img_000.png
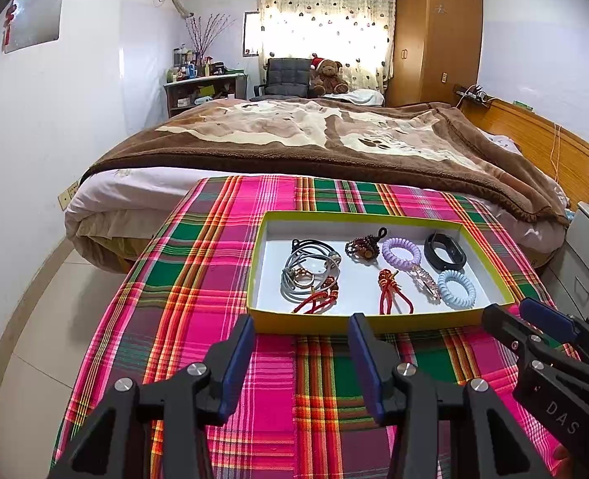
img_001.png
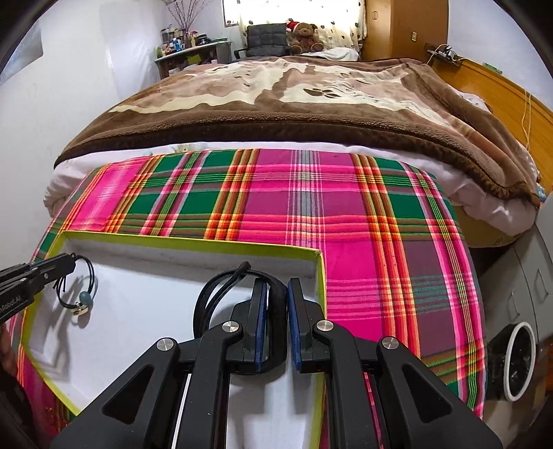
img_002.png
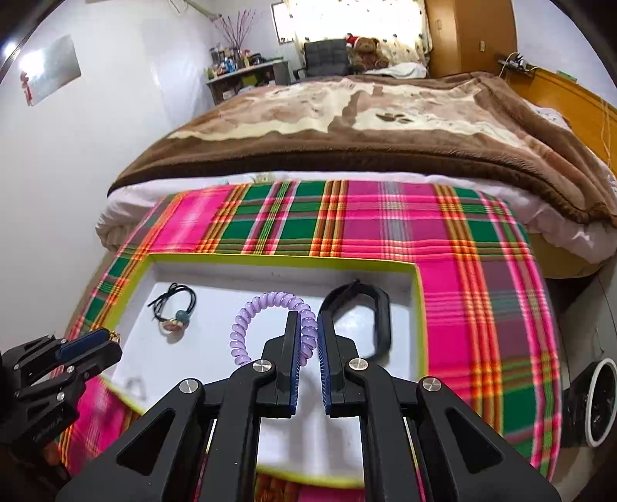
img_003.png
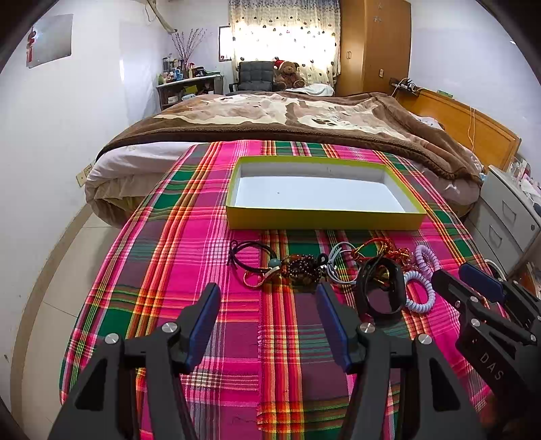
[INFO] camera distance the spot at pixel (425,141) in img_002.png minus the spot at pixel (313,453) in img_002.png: 0.32 meters
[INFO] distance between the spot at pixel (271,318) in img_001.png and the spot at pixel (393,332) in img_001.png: 0.09 meters
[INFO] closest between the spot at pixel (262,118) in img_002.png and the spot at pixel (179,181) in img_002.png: The spot at pixel (179,181) in img_002.png
